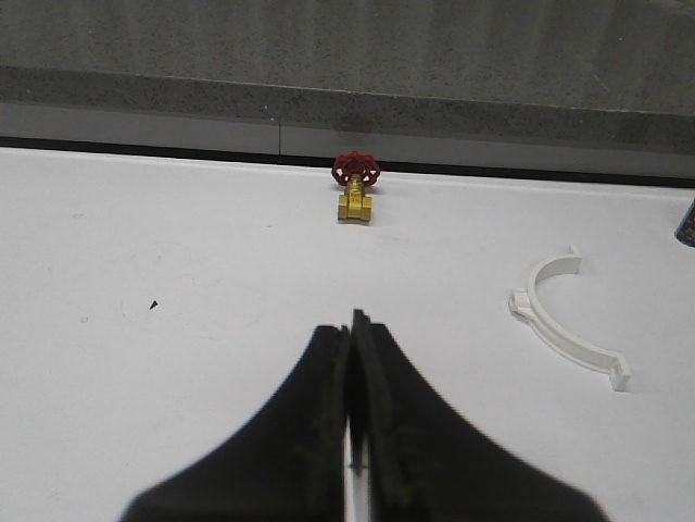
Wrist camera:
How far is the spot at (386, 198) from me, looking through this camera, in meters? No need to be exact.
The depth is 0.59 m.
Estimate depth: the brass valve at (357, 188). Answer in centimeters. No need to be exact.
It's 56 cm away.
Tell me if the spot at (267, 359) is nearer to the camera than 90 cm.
yes
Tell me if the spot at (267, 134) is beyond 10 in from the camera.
yes
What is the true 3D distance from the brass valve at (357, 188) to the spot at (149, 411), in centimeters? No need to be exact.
Estimated: 29 cm.
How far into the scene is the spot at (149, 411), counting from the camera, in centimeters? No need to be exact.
It's 36 cm away.
